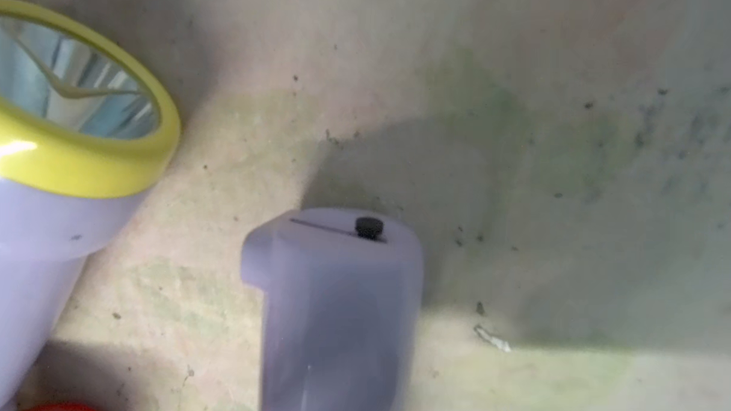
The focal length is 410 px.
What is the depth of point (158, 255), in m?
0.123
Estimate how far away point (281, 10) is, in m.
0.097
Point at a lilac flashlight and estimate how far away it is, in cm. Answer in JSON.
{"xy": [336, 356], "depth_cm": 8.0}
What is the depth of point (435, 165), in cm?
10.3
